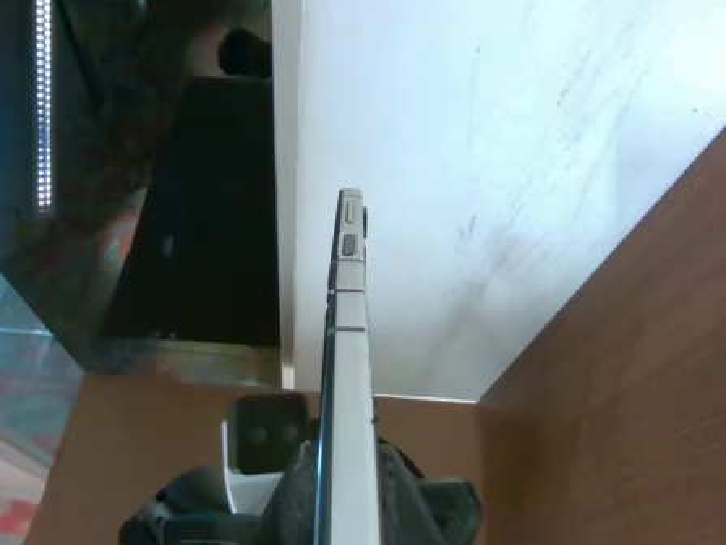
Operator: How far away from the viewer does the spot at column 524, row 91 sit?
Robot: The camera is 17.6 in from the spot at column 524, row 91.
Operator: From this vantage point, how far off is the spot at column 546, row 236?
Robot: About 23.6 in.
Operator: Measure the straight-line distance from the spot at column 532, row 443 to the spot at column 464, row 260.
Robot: Around 12.2 in, point to point.
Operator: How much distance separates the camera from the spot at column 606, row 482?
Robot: That's 22.3 in.
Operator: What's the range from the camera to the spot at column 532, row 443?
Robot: The depth is 30.0 in.
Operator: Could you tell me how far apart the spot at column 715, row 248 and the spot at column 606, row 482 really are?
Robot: I'd say 10.8 in.
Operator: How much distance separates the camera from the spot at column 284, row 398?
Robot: I'd say 11.8 in.
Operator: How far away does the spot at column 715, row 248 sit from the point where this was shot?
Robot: Roughly 17.7 in.
